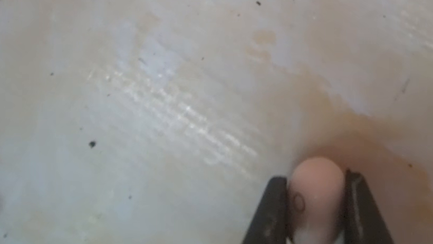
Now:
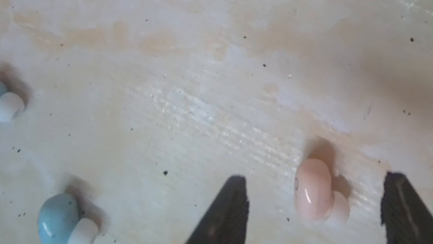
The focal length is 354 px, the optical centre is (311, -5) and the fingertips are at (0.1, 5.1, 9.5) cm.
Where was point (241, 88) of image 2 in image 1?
[220, 33]
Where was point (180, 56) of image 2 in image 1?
out of view
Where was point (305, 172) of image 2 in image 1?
[303, 169]
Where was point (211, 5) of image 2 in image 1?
out of view
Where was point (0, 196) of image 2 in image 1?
out of view
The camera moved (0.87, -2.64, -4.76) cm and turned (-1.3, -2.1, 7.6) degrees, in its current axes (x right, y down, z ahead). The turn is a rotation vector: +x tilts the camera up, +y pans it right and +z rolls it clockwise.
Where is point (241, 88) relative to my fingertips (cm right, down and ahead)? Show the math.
Match in image 1: (220, 33)
Lens distortion: small, but non-square pixels can throw off triangulation
Depth by eye ≈ 15.3 cm
Right of the camera ≈ -3.0 cm
Down from the camera ≈ 3.8 cm
Offset = (right, down, depth) − fingertips = (-3.0, 3.8, 15.3) − (0.1, 5.1, 9.5) = (-3.1, -1.3, 5.8) cm
Would the fingertips close on that exact spot? no
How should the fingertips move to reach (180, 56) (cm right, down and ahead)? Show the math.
Match in image 1: out of view, so can't triangulate
Depth by eye ≈ 15.7 cm
Right of the camera ≈ -5.8 cm
Down from the camera ≈ 2.5 cm
Offset = (right, down, depth) − fingertips = (-5.8, 2.5, 15.7) − (0.1, 5.1, 9.5) = (-5.9, -2.6, 6.2) cm
Would the fingertips close on that exact spot? no
